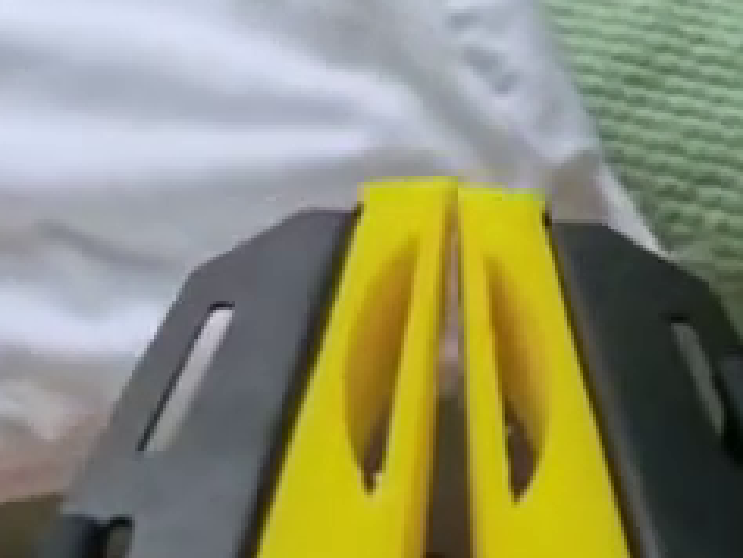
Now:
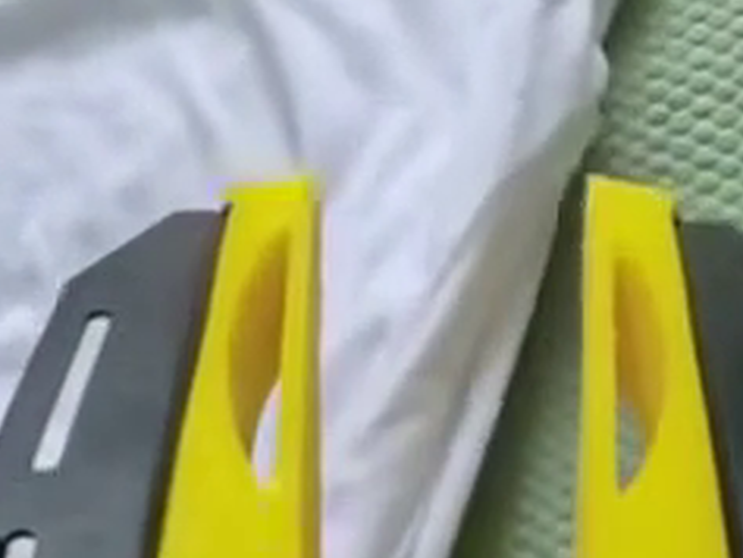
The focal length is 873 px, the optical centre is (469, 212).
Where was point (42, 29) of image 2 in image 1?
out of view
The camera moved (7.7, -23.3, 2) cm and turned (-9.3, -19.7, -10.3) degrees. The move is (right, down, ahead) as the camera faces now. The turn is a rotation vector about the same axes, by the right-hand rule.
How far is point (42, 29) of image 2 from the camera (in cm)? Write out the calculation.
Match in image 1: out of view, so can't triangulate
Estimated depth ~ 34.7 cm
